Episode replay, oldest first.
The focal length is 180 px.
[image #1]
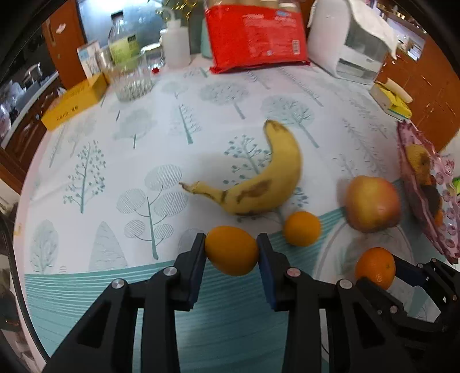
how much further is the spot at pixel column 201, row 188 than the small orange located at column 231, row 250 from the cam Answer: 62 mm
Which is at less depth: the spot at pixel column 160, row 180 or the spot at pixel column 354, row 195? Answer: the spot at pixel column 354, row 195
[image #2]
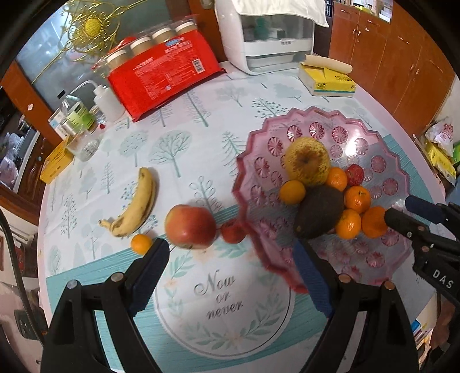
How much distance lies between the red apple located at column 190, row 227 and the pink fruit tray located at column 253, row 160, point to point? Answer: 114 mm
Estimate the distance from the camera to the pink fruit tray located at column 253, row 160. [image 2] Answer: 226 mm
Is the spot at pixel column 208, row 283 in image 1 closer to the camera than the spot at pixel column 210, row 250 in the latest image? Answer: yes
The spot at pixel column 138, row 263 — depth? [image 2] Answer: 82 mm
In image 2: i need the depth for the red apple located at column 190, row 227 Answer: 200 mm
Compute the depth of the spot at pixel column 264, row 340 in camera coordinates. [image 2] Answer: 175 mm
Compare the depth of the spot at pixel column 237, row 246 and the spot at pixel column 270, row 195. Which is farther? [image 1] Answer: the spot at pixel column 270, row 195
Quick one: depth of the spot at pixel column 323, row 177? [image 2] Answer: 209 mm
